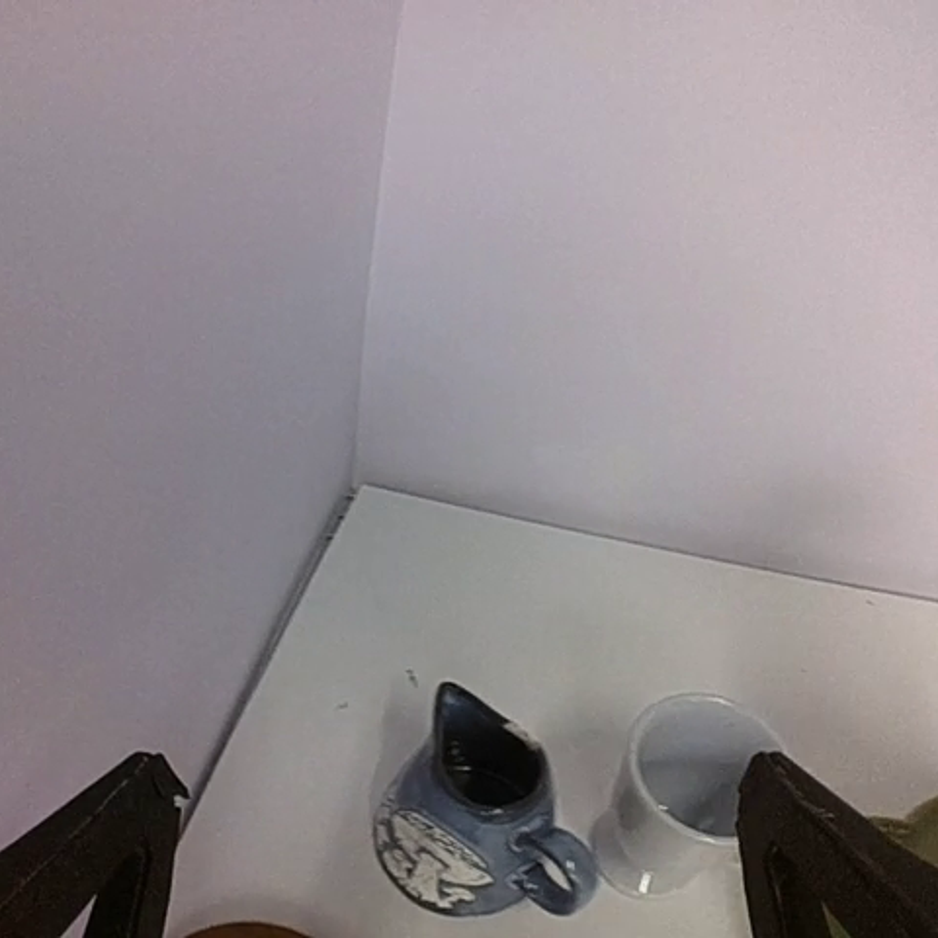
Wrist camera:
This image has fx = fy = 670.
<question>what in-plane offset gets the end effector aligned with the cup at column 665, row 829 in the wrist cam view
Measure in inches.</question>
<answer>right by 3.4, then down by 6.4</answer>
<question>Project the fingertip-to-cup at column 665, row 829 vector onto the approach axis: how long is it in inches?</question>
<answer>3.7</answer>
